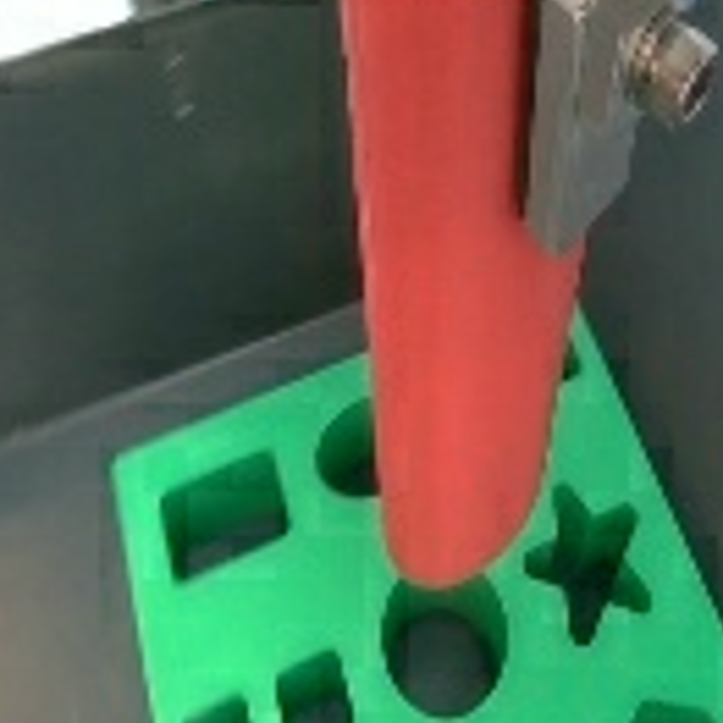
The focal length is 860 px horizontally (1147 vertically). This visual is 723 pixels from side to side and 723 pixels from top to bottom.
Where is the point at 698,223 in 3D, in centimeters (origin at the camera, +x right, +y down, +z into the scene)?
(17.2, -5.3, 42.3)

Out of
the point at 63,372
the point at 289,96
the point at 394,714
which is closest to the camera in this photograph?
the point at 394,714

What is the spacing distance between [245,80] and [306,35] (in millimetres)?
33

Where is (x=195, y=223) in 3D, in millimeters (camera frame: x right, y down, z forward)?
(-82, -53, 439)

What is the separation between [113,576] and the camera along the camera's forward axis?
17.05 inches

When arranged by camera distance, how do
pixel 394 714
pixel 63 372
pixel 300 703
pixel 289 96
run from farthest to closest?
pixel 63 372 → pixel 289 96 → pixel 300 703 → pixel 394 714

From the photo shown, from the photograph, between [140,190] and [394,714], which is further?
[140,190]

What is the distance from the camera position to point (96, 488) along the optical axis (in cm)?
45.2

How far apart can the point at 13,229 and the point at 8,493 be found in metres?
0.105

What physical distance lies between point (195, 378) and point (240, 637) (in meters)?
0.139

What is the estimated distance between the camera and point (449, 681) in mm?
404

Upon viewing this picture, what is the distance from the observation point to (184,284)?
0.454 metres

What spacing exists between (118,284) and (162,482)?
3.49 inches

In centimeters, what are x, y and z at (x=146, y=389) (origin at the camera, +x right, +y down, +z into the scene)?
(-11.4, 1.0, 47.4)

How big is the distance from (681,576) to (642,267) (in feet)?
0.434

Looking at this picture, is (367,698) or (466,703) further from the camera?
(466,703)

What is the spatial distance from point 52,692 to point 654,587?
0.272 meters

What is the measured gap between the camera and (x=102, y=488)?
45.2cm

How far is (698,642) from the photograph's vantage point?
1.179 feet

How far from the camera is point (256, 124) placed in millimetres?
422

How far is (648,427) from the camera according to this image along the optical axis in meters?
0.438

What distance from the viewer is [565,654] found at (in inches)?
14.18

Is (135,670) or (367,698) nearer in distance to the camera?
(367,698)
